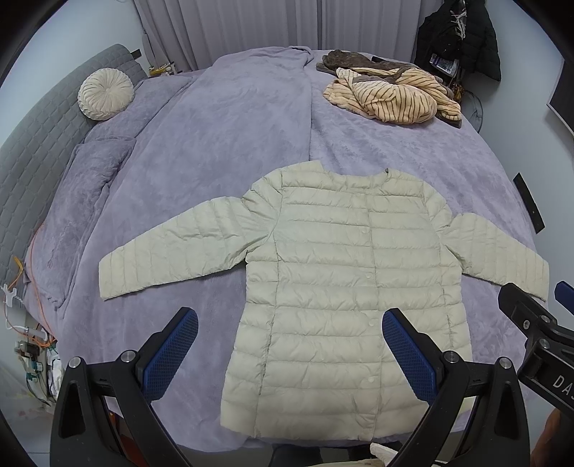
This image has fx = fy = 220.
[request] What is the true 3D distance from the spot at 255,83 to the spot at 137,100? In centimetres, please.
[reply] Looks like 71.6 centimetres.
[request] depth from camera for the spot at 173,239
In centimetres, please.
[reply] 40.6 centimetres.
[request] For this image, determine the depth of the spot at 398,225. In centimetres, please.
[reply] Approximately 40.6 centimetres.
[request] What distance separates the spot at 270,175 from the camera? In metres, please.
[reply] Somewhere near 0.458 metres.
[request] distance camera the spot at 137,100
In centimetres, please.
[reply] 80.6 centimetres, roughly.
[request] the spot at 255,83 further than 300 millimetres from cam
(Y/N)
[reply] Y
